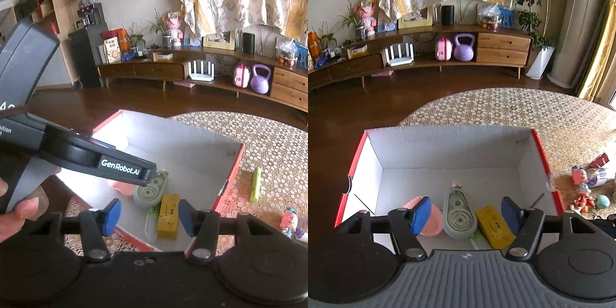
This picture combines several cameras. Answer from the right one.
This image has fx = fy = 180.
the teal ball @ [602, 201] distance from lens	28 centimetres
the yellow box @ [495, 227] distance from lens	24 centimetres
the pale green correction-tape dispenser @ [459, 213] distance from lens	25 centimetres
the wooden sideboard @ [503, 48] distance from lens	137 centimetres
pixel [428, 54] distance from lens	156 centimetres
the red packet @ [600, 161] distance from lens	33 centimetres
